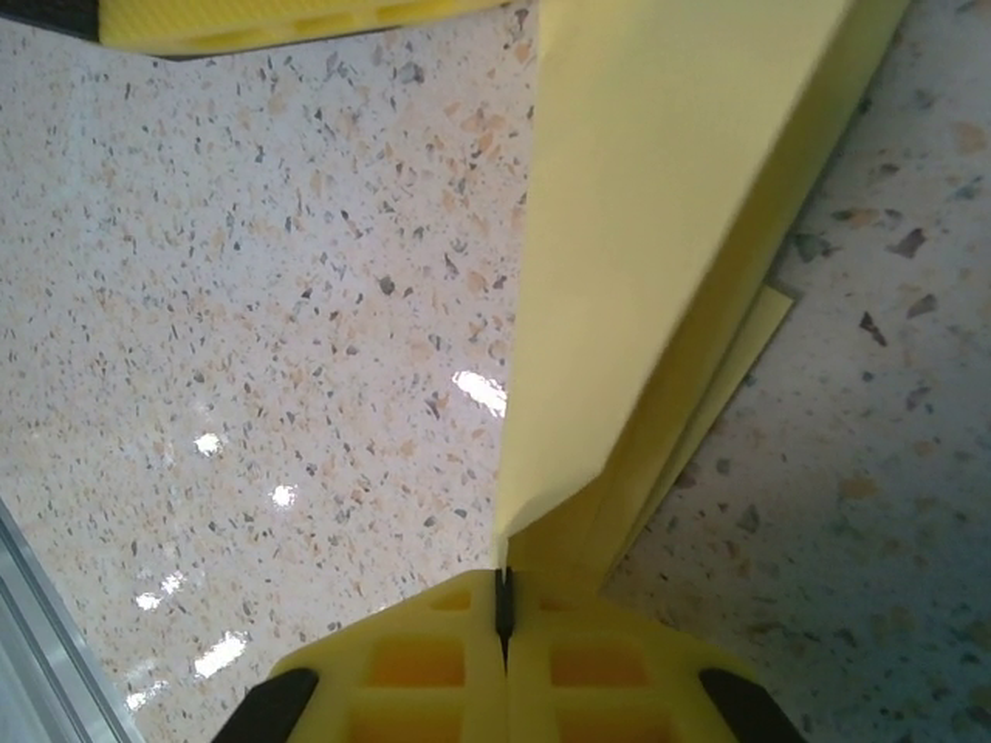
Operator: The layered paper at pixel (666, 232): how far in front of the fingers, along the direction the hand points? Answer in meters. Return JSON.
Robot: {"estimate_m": 0.009}
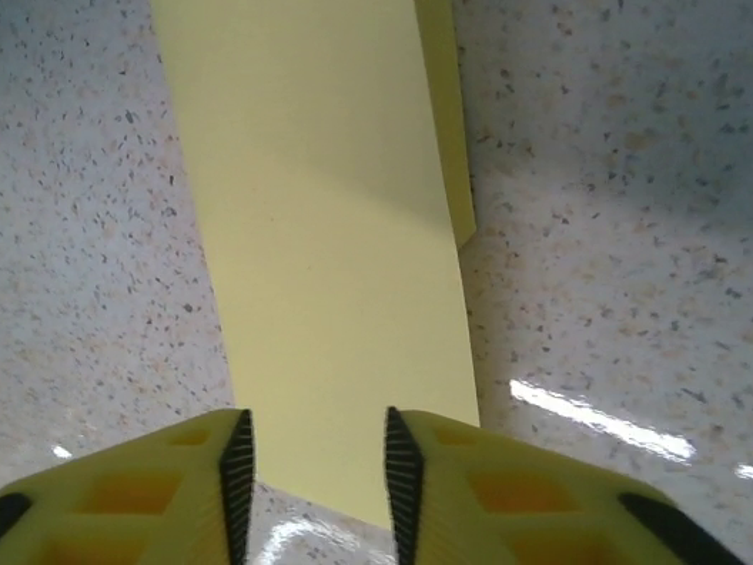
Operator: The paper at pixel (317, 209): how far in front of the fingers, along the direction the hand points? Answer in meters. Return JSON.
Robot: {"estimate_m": 0.076}
